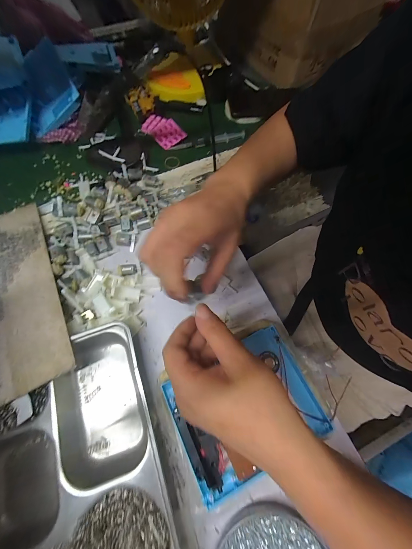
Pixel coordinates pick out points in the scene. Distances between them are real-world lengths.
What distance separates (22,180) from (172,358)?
48.6cm

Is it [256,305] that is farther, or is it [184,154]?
[184,154]

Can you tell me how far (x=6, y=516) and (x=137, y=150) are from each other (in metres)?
0.568

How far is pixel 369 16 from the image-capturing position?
456 mm

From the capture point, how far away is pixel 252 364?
0.530ft

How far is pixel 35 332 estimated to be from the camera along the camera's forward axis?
28.2 centimetres

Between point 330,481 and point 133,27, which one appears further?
point 133,27

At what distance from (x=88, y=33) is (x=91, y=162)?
0.479m

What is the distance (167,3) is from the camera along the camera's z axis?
1.368 ft

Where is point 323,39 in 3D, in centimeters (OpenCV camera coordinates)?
(24.0, -47.9, 44.3)

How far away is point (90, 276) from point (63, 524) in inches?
11.15

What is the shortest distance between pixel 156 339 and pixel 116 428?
4.63 inches

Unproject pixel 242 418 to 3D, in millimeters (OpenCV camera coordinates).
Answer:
(25, 97, 146)

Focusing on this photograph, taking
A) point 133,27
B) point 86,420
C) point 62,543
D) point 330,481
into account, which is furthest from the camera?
point 133,27

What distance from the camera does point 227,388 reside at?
15.4cm

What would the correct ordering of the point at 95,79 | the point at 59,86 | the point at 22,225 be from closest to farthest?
the point at 22,225
the point at 59,86
the point at 95,79

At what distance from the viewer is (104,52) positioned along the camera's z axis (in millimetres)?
507

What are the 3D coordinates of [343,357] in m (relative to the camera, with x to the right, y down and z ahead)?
(0.227, 0.137, 0.357)

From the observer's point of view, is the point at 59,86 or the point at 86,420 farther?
the point at 59,86

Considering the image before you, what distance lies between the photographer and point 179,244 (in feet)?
0.522

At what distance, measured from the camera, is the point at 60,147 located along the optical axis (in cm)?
44.7

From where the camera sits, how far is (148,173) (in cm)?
43.8

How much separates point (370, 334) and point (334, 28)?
598 millimetres
